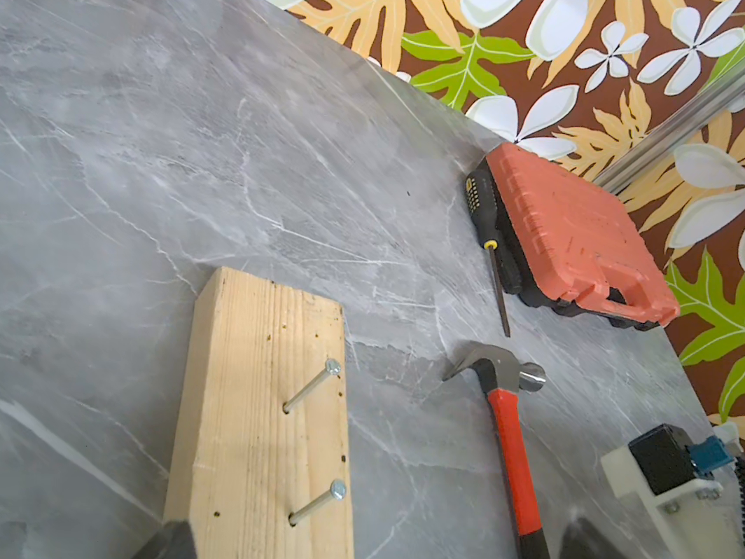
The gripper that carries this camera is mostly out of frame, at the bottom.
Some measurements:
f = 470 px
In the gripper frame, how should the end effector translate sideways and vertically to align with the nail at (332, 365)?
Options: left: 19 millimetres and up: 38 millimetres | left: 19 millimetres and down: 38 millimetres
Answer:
left: 19 millimetres and down: 38 millimetres
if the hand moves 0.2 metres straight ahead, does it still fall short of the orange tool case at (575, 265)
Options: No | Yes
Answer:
Yes
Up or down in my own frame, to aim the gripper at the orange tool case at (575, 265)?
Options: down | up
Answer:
down
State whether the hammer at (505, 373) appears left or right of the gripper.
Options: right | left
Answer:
right
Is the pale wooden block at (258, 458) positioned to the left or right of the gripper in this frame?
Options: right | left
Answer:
left
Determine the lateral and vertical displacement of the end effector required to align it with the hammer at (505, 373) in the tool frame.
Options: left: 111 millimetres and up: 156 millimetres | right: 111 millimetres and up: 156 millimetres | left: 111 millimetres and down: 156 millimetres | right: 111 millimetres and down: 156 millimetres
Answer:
right: 111 millimetres and down: 156 millimetres
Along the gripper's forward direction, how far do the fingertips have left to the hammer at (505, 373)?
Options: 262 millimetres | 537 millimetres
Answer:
262 millimetres
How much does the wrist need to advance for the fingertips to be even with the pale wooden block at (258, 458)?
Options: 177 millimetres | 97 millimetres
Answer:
97 millimetres
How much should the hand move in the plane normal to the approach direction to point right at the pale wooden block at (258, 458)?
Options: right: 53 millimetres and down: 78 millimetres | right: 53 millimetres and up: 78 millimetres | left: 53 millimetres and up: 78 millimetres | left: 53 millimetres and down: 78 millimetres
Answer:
left: 53 millimetres and down: 78 millimetres
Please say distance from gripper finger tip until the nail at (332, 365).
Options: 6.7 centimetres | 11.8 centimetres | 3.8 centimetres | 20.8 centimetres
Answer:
11.8 centimetres
